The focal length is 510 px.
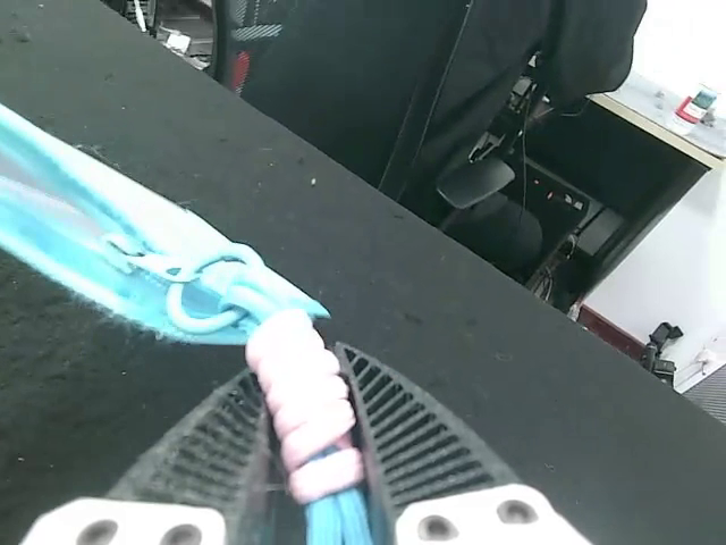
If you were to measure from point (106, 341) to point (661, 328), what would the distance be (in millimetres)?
1821

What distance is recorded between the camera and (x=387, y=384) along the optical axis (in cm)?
11.4

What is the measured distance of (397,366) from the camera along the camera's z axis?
33.6cm

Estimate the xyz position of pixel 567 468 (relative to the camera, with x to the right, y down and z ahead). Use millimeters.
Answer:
(133, 126, 326)

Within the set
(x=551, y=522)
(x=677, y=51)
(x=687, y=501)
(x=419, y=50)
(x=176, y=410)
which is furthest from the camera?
(x=677, y=51)

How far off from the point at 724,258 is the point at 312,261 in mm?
1625

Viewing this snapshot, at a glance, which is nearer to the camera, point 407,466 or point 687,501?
point 407,466

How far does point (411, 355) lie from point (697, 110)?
5.004 feet

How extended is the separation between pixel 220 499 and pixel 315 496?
28mm

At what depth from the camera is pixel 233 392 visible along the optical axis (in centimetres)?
10.6

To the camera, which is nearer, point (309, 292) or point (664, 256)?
point (309, 292)

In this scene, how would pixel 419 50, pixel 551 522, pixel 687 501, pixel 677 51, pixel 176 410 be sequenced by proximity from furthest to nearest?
pixel 677 51 > pixel 419 50 > pixel 687 501 > pixel 176 410 > pixel 551 522

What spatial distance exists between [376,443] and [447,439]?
1.3cm

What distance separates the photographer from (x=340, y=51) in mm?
770

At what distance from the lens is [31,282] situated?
0.29 metres

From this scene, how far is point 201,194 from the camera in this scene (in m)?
0.39

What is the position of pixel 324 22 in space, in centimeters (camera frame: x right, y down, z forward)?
(-4.7, -36.1, 75.5)

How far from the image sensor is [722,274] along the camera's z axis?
5.124 ft

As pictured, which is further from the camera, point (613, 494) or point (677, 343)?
point (677, 343)

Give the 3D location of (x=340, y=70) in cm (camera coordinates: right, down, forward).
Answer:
(-2.5, -30.0, 78.2)

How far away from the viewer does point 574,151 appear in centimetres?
150.9

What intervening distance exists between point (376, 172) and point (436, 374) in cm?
57.2

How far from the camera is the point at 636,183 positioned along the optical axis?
4.856 ft
